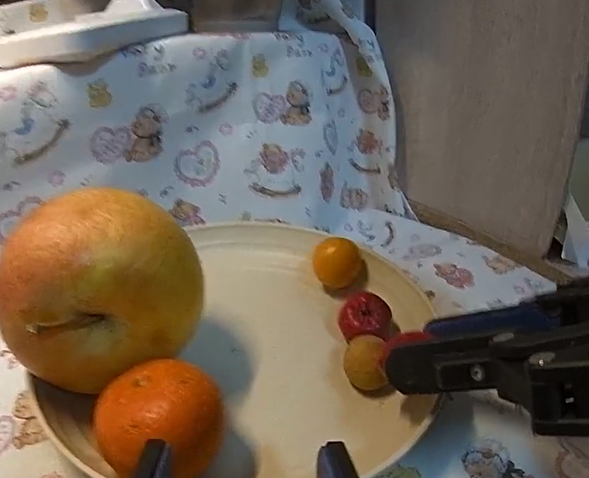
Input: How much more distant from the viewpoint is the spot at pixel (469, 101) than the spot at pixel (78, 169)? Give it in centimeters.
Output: 10.2
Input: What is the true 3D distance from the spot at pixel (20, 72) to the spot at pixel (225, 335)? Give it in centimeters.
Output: 19.3
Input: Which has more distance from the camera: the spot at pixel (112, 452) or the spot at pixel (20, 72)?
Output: spot at pixel (20, 72)
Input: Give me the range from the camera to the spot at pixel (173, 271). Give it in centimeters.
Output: 15.8
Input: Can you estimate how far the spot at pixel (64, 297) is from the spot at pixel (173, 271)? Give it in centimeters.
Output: 4.1
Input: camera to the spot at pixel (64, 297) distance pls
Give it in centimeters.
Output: 13.6
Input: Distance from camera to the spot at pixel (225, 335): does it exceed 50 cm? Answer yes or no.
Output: No.
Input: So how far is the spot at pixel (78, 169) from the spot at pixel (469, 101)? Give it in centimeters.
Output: 31.0
